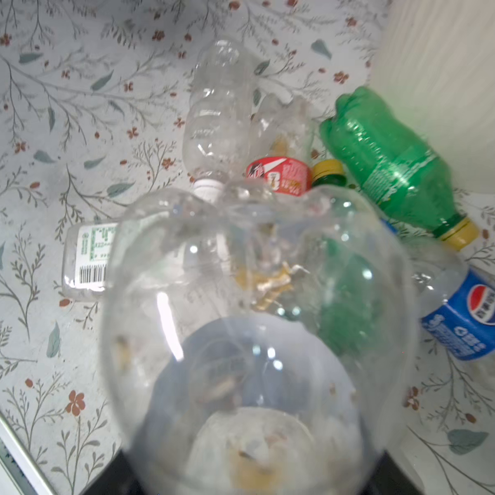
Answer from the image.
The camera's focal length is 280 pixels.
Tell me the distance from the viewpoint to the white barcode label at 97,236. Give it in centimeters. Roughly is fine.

Approximately 24 centimeters

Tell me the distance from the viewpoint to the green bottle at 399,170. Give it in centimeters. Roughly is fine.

Approximately 23 centimeters

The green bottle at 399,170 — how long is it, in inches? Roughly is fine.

Approximately 6 inches

